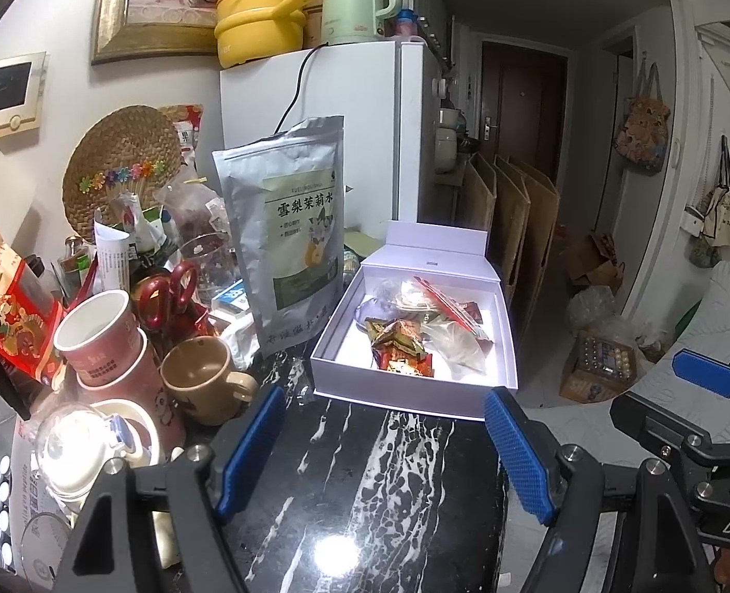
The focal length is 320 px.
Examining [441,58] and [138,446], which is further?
[441,58]

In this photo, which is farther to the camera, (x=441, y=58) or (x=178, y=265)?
(x=441, y=58)

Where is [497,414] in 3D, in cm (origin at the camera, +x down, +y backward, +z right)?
(4.1, -9.9, 4.6)

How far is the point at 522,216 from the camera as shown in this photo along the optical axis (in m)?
0.62

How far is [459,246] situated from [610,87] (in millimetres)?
2544

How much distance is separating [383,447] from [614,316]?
1580mm

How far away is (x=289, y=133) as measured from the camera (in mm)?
329

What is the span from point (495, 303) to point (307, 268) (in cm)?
28.2

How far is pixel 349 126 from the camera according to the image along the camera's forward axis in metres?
0.61

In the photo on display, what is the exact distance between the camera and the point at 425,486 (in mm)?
260

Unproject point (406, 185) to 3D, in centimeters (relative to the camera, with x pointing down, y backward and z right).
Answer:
(-23.6, -64.5, 8.6)

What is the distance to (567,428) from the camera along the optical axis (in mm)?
543

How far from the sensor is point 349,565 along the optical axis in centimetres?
19.6

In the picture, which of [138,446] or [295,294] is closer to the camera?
[138,446]

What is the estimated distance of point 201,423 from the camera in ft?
1.02

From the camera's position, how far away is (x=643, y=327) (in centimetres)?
117.8

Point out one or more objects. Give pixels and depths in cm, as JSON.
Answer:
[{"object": "box", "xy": [410, 389], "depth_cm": 31.7}, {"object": "foil pouch", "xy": [291, 233], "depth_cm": 36.6}]

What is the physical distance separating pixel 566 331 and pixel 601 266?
0.43 meters
